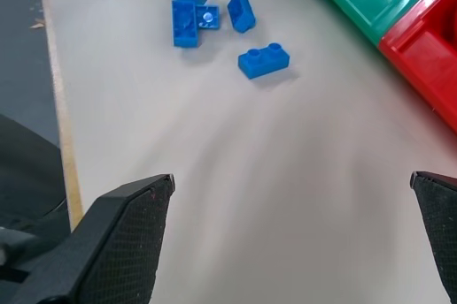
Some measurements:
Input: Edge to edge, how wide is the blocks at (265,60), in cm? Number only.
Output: 2
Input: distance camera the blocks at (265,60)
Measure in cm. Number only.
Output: 23
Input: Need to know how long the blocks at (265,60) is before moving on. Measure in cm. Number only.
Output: 3
